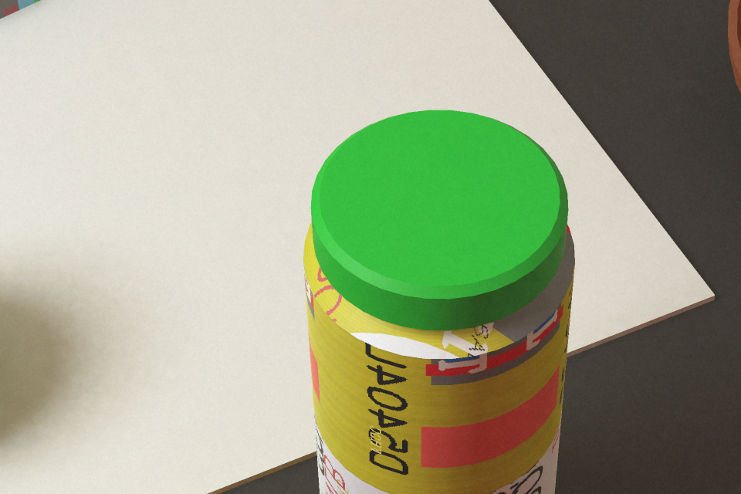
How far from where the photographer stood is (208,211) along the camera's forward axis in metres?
0.648

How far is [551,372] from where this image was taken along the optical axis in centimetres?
46.5

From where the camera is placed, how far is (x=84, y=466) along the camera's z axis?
0.581m

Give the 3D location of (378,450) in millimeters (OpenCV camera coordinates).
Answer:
(2, 49, 471)

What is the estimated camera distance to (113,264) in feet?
2.078

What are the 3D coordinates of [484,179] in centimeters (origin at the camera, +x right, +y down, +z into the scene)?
(2.6, -1.5, 44.7)

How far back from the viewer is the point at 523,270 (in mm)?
430

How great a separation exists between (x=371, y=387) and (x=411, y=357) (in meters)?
0.018

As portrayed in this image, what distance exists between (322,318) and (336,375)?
1.7 cm

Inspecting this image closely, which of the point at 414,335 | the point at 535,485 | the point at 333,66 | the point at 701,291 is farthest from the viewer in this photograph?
the point at 333,66

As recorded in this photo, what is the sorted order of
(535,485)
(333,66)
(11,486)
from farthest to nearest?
(333,66)
(11,486)
(535,485)

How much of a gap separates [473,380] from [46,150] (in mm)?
268

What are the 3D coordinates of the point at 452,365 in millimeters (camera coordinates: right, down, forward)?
(19, 27, 440)

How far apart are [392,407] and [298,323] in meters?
0.163

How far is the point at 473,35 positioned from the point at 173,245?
142 mm

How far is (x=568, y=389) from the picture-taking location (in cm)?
59.9

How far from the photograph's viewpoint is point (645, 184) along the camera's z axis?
655 millimetres

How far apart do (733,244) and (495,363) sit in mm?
215

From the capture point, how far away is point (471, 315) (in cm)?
43.1

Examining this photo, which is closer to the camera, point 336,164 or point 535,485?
point 336,164

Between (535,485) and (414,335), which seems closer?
(414,335)

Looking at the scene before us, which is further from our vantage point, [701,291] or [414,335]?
[701,291]

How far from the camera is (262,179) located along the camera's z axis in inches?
25.87
